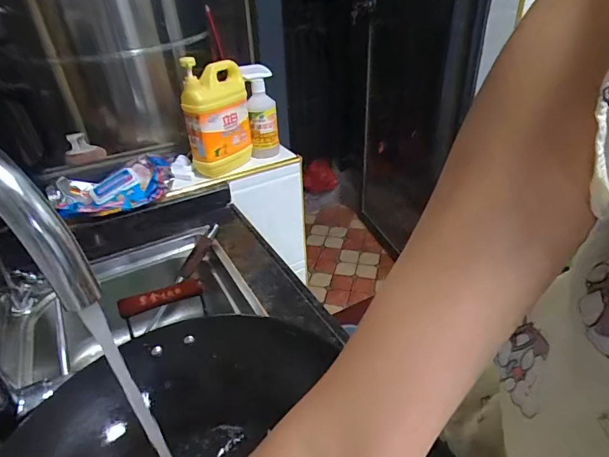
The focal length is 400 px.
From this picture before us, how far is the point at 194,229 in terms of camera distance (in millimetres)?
853

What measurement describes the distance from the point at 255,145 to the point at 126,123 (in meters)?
0.525

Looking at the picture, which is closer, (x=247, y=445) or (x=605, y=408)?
(x=605, y=408)

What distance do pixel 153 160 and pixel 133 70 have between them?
1.258 ft

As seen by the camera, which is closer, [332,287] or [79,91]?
[79,91]

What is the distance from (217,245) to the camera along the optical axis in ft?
2.646

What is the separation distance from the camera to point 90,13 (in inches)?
41.52

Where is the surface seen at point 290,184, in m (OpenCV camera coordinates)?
(-0.037, -0.113, 1.042)

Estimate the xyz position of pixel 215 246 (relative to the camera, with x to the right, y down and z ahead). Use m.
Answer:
(-0.177, 0.035, 0.804)

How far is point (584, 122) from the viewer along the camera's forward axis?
0.148 metres

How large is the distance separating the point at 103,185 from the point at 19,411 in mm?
515

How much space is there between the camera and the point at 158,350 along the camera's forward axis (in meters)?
0.521

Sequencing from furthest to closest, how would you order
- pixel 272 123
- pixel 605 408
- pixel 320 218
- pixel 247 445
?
pixel 320 218 > pixel 272 123 > pixel 247 445 > pixel 605 408

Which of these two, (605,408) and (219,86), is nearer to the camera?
(605,408)

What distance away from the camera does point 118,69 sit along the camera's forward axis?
1.111 meters

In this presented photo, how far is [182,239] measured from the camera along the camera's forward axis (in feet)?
2.751

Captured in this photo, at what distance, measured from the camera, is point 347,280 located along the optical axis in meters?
2.023

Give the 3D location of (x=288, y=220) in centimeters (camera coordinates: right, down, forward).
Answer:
(-4.4, -2.2, 108.9)

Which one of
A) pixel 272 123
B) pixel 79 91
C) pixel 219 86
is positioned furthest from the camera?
pixel 79 91

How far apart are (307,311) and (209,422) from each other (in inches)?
8.27

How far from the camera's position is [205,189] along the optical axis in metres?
0.922

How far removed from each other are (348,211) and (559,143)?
255.2cm

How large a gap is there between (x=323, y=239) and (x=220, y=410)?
1.889 meters
